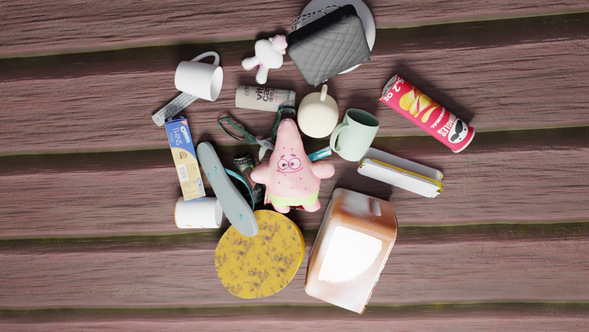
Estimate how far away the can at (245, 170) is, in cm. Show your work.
Endpoints: (239, 153), (259, 205)
Physical span ≈ 14.0 cm
Apparent span = √((259 − 239)² + (205 − 153)²) = 56 px
Focal length ≈ 420 px
Depth = focal length × physical span ÷ apparent span = 420 × 14.0 ÷ 56 = 105.0 cm
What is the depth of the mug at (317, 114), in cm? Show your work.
Endpoints: (323, 84), (323, 138)
Physical span ≈ 12.1 cm
Apparent span = 138 − 84 = 54 px
Depth = focal length × physical span ÷ apparent span = 420 × 12.1 ÷ 54 = 94.1 cm
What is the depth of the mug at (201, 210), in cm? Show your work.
Endpoints: (174, 212), (222, 212)
Physical span ≈ 12.6 cm
Apparent span = 222 − 174 = 48 px
Depth = focal length × physical span ÷ apparent span = 420 × 12.6 ÷ 48 = 110.2 cm
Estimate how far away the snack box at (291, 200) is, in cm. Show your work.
Endpoints: (267, 199), (316, 198)
Physical span ≈ 12.5 cm
Apparent span = √((316 − 267)² + (199 − 198)²) = 49 px
Depth = focal length × physical span ÷ apparent span = 420 × 12.5 ÷ 49 = 107.1 cm
